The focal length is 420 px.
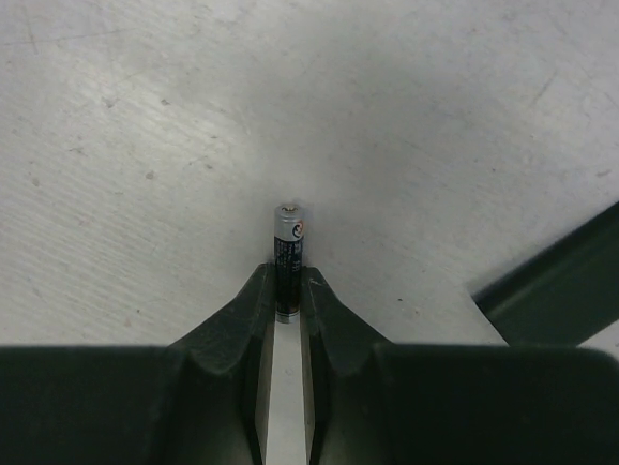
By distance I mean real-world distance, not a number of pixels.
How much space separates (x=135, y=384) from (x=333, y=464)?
0.138 ft

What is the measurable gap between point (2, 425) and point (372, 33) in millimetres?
120

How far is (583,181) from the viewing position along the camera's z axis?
13.7 centimetres

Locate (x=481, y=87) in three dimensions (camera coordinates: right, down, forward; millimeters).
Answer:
(51, -43, 125)

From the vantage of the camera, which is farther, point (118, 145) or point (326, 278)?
point (326, 278)

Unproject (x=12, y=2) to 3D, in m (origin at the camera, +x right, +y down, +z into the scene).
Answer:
(-0.085, -0.066, 0.115)

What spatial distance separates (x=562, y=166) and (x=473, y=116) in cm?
3.4

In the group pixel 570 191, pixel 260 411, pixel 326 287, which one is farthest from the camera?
pixel 570 191

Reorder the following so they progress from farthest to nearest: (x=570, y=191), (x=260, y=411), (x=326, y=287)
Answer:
(x=570, y=191) > (x=326, y=287) > (x=260, y=411)

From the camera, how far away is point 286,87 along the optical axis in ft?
0.41

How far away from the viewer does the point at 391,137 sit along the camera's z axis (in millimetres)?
131

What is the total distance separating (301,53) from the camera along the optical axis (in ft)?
0.40

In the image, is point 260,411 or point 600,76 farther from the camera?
point 600,76

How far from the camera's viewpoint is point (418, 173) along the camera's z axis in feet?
0.45

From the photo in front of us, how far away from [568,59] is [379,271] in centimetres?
8.6

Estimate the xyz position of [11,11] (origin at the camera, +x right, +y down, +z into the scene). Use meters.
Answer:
(-0.086, -0.064, 0.116)

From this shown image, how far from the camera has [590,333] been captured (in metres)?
0.15

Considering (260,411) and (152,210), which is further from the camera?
(152,210)

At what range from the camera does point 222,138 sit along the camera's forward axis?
132 mm

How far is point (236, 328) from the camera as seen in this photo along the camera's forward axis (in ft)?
0.29

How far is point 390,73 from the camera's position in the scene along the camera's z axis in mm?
123

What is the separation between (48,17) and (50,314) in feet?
0.35

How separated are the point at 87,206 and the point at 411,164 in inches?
4.32
